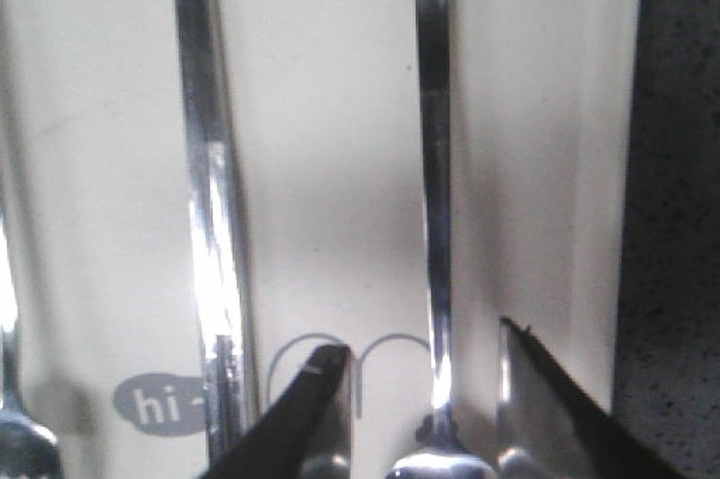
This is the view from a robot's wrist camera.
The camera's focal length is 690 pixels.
Give the horizontal offset in the image from the fingertips to the fork. Give it in metres. Digits only. Positive means right.
-0.103
Q: Based on the wrist camera image, which vertical direction must the end effector shift to point directly at the fork?
down
How far ahead of the fingertips is the fork, measured along the gripper's pointing direction? Give it in metres. Digits only.
0.043
